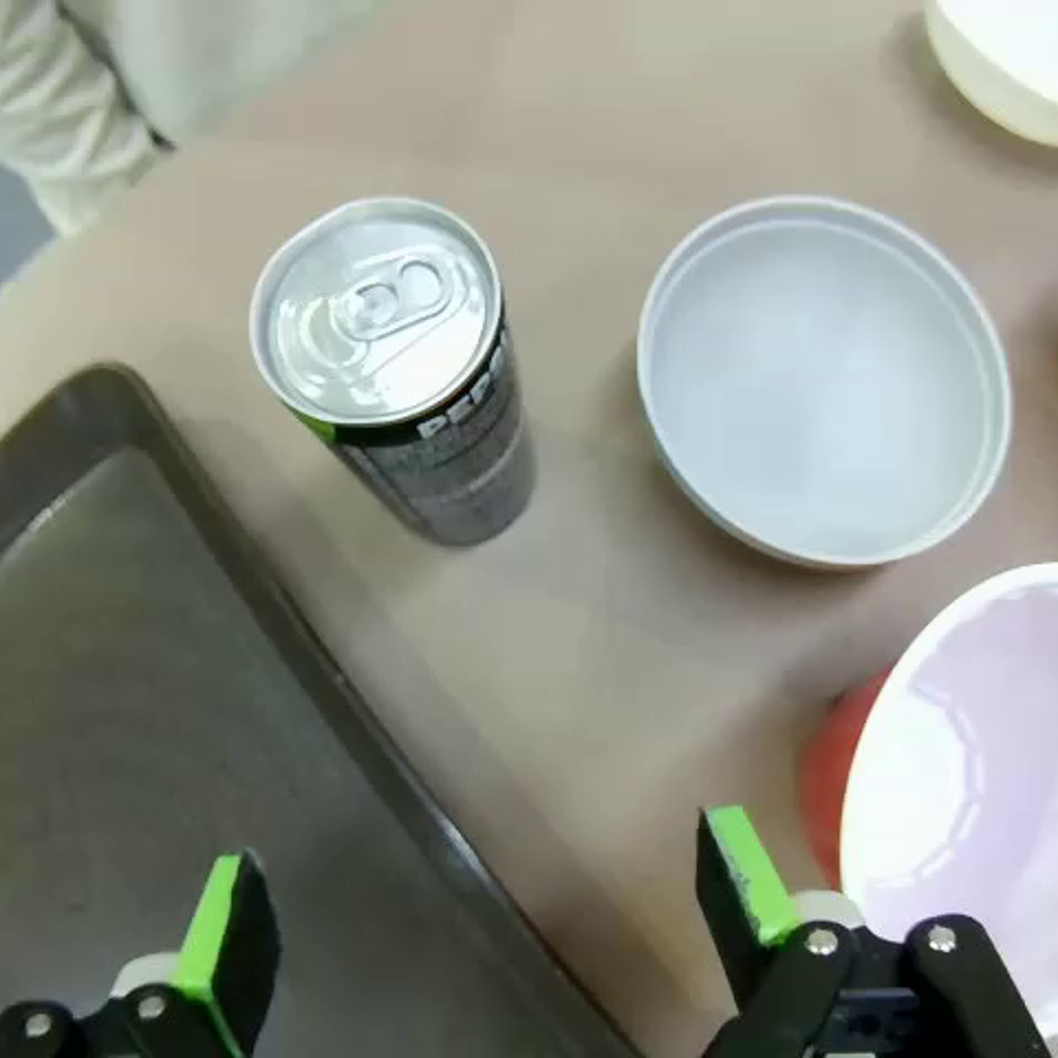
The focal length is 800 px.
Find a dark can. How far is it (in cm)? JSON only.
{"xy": [382, 340], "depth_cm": 14.4}
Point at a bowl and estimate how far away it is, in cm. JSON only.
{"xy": [827, 386], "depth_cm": 22.6}
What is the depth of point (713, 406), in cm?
22.9
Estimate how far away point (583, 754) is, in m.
0.23
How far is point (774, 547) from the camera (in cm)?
19.2
